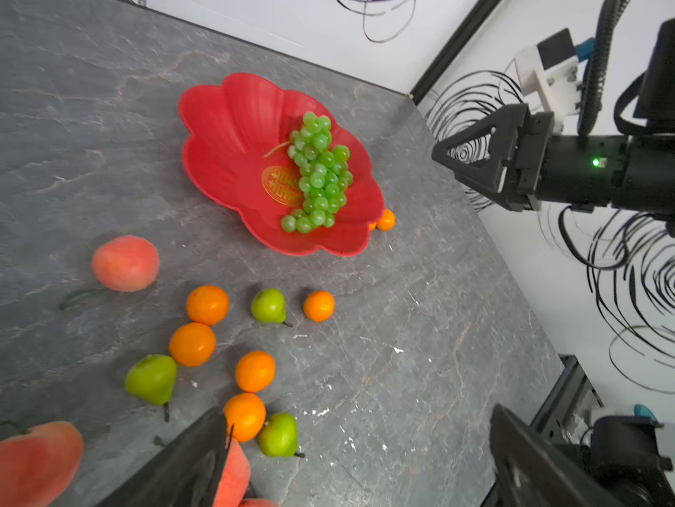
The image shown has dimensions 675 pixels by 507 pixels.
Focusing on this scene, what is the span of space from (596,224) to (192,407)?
72.0 centimetres

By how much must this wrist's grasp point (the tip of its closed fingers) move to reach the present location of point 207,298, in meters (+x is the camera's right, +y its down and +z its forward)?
(-0.117, -0.016, 0.159)

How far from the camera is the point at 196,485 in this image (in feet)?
0.274

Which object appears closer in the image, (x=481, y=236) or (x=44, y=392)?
(x=44, y=392)

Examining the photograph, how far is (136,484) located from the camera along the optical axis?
0.217 ft

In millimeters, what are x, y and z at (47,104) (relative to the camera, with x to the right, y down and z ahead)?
(-270, -131, 291)

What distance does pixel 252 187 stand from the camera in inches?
14.26

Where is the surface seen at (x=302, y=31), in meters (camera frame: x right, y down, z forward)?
(-0.064, -0.395, 0.553)

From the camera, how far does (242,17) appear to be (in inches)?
19.68

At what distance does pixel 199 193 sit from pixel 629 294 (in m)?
0.749

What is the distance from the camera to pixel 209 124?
0.338 metres

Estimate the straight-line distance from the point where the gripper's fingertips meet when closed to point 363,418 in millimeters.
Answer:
235

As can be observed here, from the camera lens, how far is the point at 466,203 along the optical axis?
65.0 centimetres

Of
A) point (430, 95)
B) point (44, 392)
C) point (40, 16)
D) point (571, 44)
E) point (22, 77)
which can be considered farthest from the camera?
point (430, 95)

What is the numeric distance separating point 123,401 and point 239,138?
28.9cm

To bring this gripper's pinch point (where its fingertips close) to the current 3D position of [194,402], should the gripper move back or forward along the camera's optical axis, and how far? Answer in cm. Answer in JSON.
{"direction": "forward", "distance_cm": 14.6}

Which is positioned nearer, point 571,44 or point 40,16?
point 571,44

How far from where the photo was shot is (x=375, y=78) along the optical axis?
0.701 meters

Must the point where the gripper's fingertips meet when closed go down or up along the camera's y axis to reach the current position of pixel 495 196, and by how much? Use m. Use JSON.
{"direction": "up", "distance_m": 0.108}

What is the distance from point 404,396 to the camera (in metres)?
0.334

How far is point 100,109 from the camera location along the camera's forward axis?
0.314 metres

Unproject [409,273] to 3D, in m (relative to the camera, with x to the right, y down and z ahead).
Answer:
(0.116, 0.030, 0.440)

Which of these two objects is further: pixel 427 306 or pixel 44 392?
pixel 427 306

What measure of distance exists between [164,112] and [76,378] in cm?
27.3

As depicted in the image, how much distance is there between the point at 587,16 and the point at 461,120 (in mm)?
278

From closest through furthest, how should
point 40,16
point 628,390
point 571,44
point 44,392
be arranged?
1. point 44,392
2. point 571,44
3. point 40,16
4. point 628,390

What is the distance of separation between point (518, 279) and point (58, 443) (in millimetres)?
770
